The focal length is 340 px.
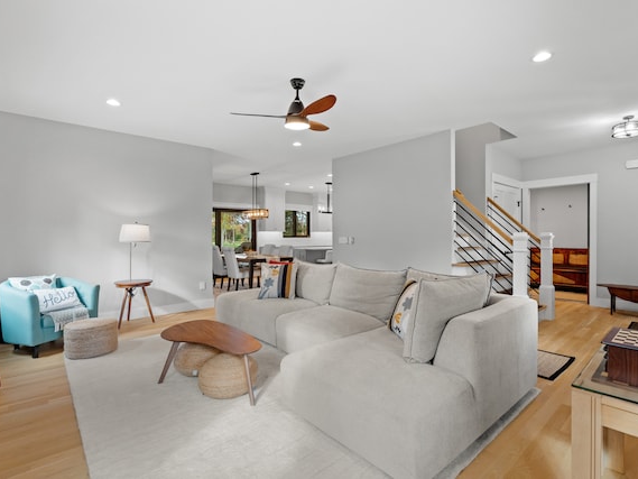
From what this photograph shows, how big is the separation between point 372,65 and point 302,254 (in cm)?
703

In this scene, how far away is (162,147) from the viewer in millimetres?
5173

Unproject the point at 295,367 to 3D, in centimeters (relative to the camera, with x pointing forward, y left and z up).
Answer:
(218, 15, -81)

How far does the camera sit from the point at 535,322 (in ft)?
8.11

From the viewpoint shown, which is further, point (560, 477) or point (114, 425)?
point (114, 425)

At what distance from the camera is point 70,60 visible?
2.89 metres

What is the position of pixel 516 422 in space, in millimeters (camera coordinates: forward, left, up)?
(2107, -1240, -1146)

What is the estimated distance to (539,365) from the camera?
9.91ft

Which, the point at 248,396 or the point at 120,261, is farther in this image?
the point at 120,261

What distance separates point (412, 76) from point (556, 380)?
2.85 meters

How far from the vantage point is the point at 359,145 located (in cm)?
544

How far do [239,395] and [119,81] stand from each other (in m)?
2.98

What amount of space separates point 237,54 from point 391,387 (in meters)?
2.65

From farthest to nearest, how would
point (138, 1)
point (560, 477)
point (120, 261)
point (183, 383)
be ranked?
point (120, 261) → point (183, 383) → point (138, 1) → point (560, 477)

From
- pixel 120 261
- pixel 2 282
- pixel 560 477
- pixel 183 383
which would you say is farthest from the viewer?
pixel 120 261

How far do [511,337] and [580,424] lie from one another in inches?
41.5

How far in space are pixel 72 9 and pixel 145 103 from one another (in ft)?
5.09

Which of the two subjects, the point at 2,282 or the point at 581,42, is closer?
the point at 581,42

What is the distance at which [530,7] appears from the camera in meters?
2.11

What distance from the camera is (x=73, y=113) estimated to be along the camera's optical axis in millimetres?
4117

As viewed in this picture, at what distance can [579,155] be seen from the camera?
5738 mm

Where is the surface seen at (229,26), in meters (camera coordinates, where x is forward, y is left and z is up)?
(2.39, 0.61, 1.47)

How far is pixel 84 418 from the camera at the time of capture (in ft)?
7.47
